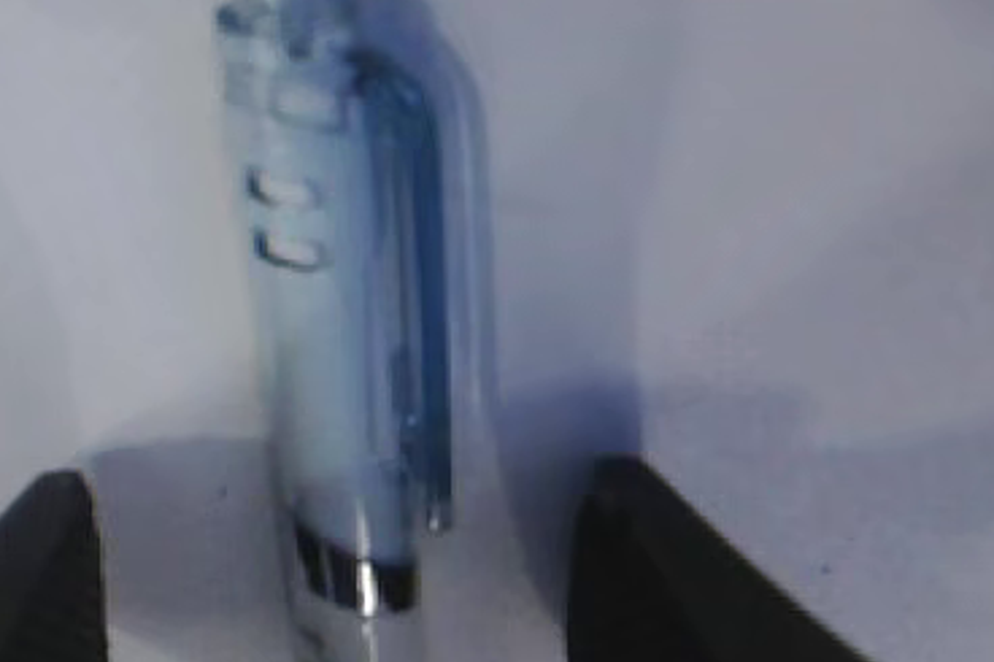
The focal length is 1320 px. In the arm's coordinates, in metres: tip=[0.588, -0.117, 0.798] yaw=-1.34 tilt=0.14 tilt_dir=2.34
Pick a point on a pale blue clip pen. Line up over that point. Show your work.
Pale blue clip pen: pixel (349, 444)
Where the gripper would land: (327, 506)
Error right in the image ≈ 0.002 m
Error up in the image ≈ 0.014 m
Image right, in the arm's axes = (cos(yaw), sin(yaw)) = (cos(-1.34), sin(-1.34)) = (0.229, -0.973)
Image up, in the arm's axes = (-sin(yaw), cos(yaw)) = (0.973, 0.229)
Move = error right × image right + error up × image up = 0.002 × (0.229, -0.973) + 0.014 × (0.973, 0.229) = (0.014, 0.001) m
Target = tip + move = (0.588, -0.117) + (0.014, 0.001) = (0.602, -0.116) m
Length of the move = √(0.014² + 0.001²) = 0.014 m
Lined up already (within 0.02 m)? 0.014 < 0.02, so yes
